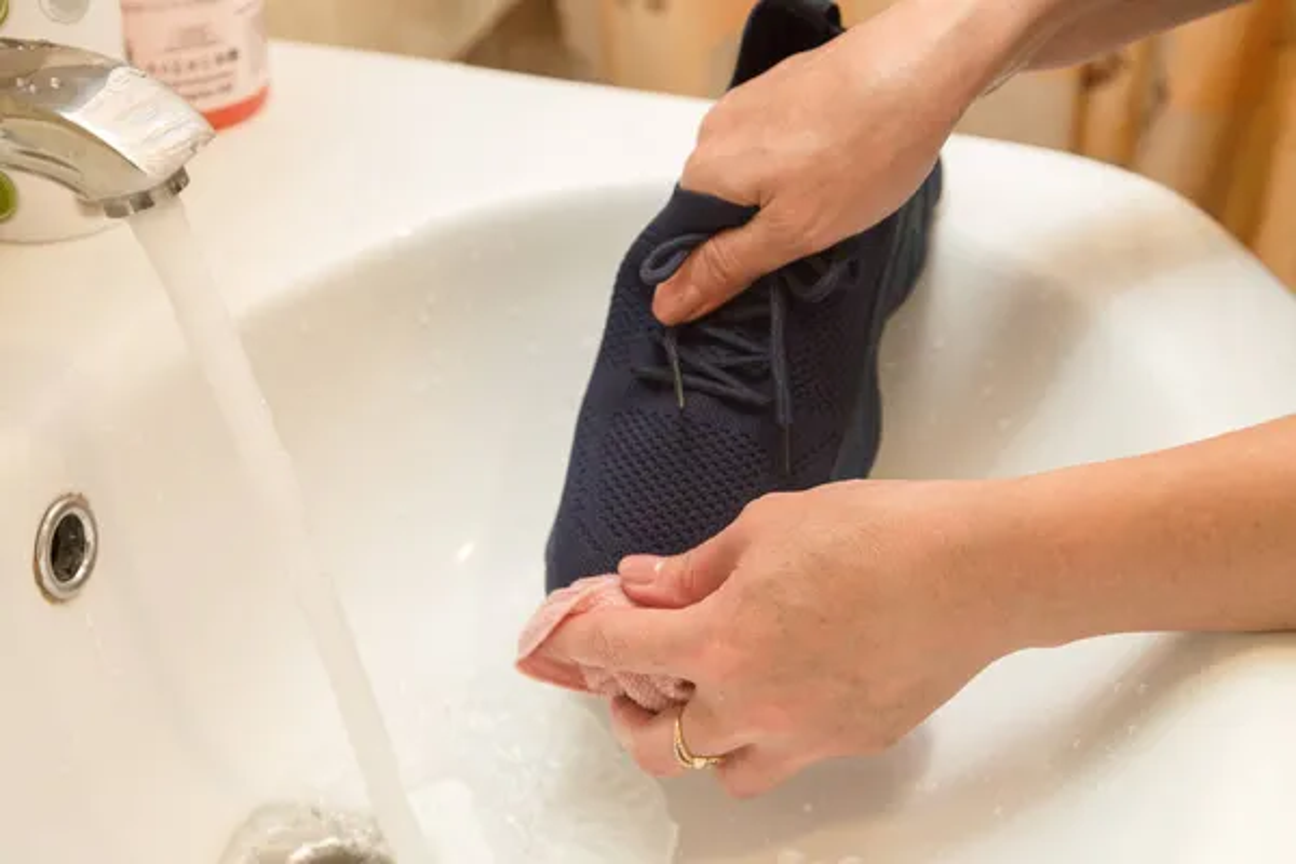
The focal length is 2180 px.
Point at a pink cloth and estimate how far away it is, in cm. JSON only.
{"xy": [590, 675], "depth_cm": 67.3}
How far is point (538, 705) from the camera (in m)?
0.772
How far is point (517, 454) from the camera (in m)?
0.818
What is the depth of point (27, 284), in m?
0.714
